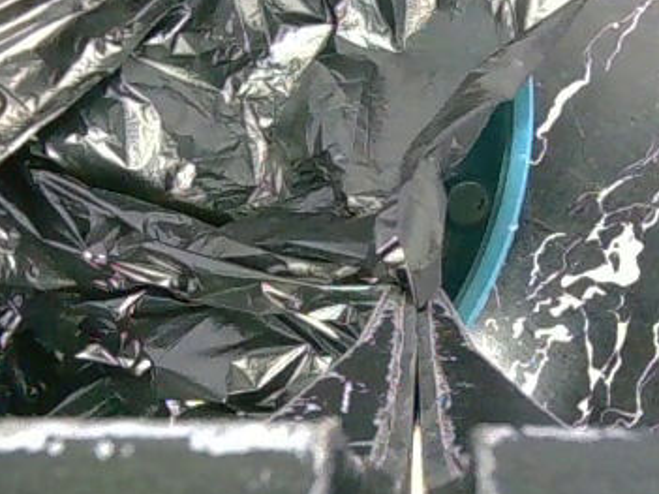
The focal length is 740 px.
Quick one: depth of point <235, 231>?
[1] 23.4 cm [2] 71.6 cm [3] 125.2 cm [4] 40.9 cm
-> 1
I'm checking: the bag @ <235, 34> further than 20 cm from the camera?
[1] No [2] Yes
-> 2
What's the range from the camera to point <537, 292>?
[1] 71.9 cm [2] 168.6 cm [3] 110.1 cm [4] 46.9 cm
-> 4
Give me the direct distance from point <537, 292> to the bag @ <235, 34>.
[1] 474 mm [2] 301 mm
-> 2
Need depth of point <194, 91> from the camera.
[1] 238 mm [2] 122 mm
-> 1
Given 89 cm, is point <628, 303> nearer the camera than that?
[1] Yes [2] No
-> 1
